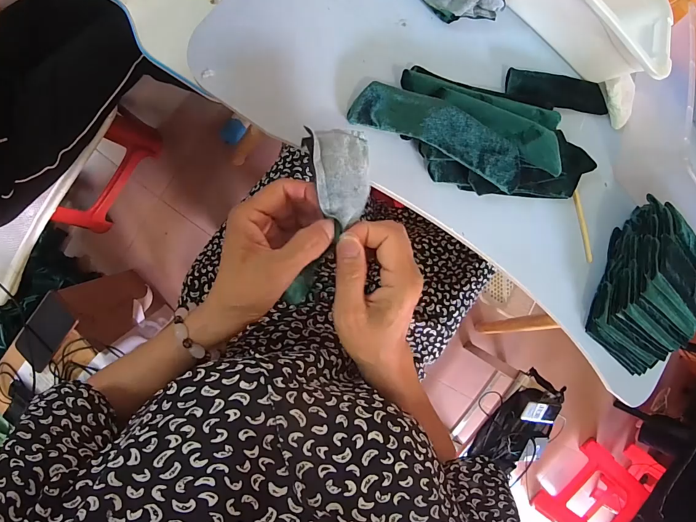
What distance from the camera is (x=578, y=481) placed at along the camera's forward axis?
45.91 inches

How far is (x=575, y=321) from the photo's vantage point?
1.329ft

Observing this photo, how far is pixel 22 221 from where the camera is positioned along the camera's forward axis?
1.649ft

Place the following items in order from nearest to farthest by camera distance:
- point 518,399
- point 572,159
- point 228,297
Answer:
point 228,297 < point 572,159 < point 518,399

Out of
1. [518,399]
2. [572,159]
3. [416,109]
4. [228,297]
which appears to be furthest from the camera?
[518,399]

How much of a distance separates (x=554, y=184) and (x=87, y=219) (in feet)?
3.285

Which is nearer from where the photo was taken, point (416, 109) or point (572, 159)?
point (416, 109)

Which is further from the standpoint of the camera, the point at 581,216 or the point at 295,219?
the point at 581,216

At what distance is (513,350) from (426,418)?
937 mm

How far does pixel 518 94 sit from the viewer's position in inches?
13.77

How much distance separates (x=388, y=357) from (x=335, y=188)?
0.462ft

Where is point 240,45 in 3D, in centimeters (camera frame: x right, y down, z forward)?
(-9.6, -19.6, 29.6)

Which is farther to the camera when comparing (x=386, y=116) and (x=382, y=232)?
(x=386, y=116)

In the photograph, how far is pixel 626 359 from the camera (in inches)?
15.85

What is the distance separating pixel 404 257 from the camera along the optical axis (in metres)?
0.281

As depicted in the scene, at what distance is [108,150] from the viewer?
2.550 ft

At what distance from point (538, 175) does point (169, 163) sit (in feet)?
2.985

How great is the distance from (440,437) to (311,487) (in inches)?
8.97

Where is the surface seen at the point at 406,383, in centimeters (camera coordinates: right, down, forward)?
(5.4, 11.1, 33.0)

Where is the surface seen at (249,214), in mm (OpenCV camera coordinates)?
(-71, -33, 267)

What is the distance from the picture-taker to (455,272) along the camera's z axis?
60.0 cm

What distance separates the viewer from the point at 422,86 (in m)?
0.315

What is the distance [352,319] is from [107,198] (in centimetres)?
82.7
